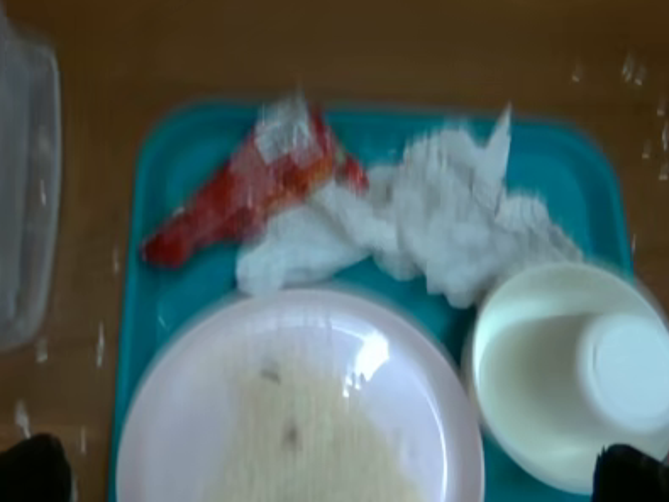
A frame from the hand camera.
Prompt: So in this frame, is the gripper off to the left or the right of the red wrapper located at (288, 158)?
a) right
b) left
Response: a

Prompt: Image question: is the red wrapper located at (288, 158) up or down from the white round plate located at (322, 326)?
a) up
b) down
Response: a

